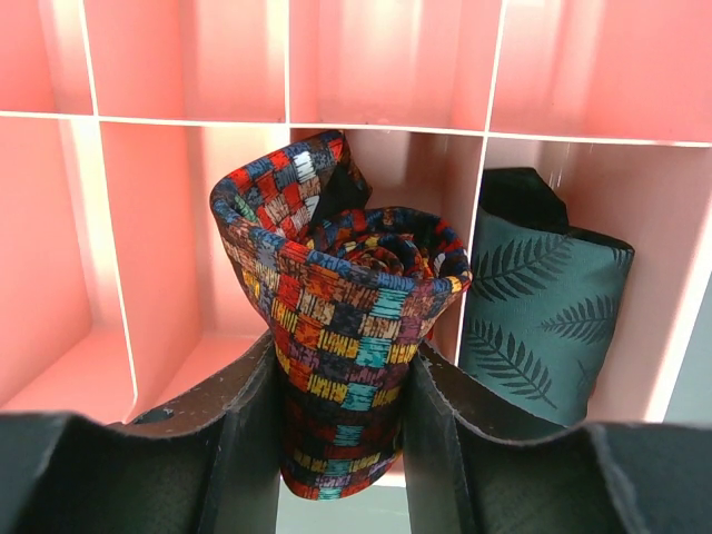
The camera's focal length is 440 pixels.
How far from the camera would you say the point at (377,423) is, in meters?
0.102 m or so.
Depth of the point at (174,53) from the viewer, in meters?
Somewhere near 0.182 m.
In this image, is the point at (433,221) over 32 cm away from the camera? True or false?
False
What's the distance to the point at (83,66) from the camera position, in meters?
Close to 0.187 m.
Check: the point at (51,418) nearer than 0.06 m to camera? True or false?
True
